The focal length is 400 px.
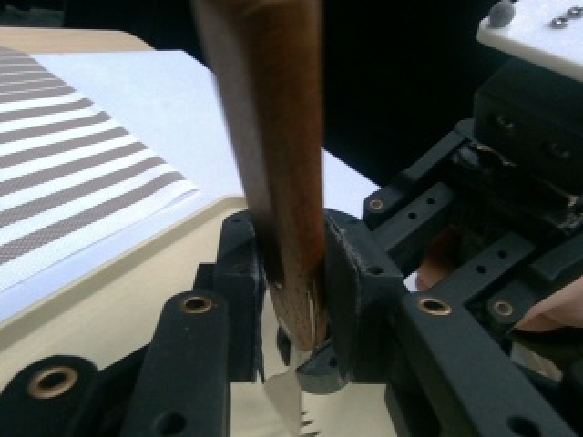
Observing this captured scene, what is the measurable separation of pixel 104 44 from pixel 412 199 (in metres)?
0.464

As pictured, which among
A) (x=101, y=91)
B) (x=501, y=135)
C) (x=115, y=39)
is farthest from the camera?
(x=115, y=39)

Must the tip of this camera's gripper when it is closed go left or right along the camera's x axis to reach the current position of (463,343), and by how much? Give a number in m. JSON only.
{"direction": "right", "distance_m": 0.027}

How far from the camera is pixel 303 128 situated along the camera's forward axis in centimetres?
6.5

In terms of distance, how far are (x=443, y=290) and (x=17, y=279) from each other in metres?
0.200

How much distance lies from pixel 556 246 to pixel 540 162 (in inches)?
1.20

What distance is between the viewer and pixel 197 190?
0.326 metres

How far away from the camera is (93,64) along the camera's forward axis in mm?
402

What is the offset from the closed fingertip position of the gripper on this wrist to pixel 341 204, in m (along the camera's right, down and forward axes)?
(0.053, -0.022, 0.317)

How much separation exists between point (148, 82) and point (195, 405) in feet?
1.454

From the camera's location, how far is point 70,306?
19.2 cm

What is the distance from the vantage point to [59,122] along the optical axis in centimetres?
30.1

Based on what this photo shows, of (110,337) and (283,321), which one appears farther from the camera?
(110,337)

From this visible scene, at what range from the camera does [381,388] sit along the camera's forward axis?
26.2 centimetres

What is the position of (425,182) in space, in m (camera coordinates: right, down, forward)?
(0.056, -0.015, 0.172)

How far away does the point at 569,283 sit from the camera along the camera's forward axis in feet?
0.467

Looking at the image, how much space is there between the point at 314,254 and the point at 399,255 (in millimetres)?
82

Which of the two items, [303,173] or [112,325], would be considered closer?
[303,173]

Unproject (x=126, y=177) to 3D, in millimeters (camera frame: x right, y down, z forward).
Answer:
(-127, -32, 294)

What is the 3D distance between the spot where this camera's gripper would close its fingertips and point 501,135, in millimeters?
98

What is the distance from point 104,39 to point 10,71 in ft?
0.642

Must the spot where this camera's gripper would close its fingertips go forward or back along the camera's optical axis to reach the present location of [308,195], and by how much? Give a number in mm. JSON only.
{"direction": "back", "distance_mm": 38}

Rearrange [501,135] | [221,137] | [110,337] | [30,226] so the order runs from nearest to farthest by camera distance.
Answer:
1. [501,135]
2. [110,337]
3. [30,226]
4. [221,137]

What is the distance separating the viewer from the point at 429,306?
7.3cm

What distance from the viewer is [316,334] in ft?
0.382

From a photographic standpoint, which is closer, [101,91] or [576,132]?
[576,132]

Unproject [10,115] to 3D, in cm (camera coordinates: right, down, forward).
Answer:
(-21.4, -7.8, 28.0)
